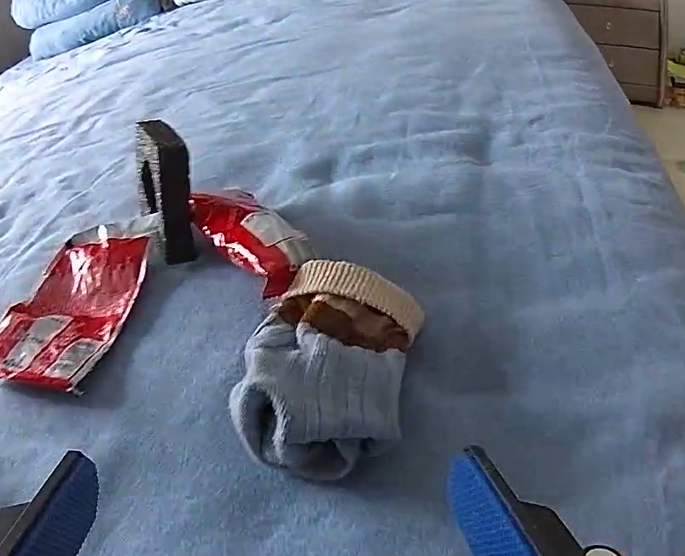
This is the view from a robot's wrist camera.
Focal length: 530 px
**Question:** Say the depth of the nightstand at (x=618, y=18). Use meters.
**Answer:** 1.362 m.

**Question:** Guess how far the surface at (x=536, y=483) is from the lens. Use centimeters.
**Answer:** Its depth is about 15.1 cm.

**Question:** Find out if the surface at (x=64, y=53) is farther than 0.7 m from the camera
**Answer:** yes

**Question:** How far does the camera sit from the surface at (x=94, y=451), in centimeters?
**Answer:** Its depth is about 18.1 cm.

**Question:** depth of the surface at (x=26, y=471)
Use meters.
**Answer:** The camera is 0.177 m from the surface at (x=26, y=471).

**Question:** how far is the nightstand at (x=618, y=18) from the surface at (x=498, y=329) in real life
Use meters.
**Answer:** I'd say 1.663 m.

